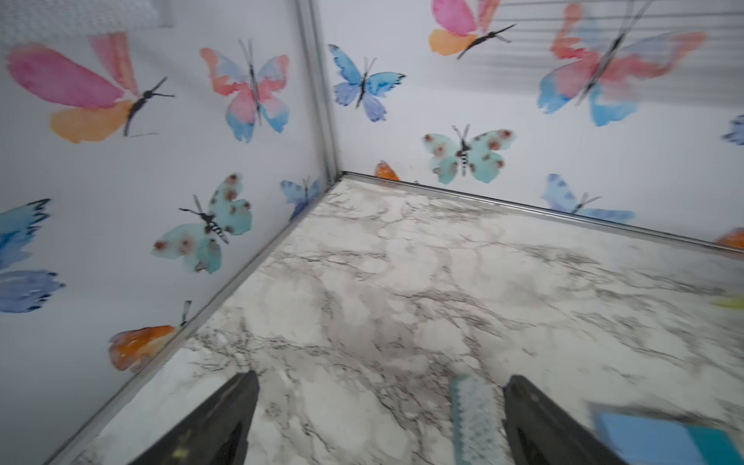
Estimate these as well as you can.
| lateral move to align with the slim pale-teal brush at pixel (475, 419) (centimeters) | right: 8.5 |
| the slim pale-teal brush at pixel (475, 419) ahead of fingertips along the gripper's axis (centimeters) | 7.1 |
| the light-blue block at pixel (644, 439) left/right of gripper | right |
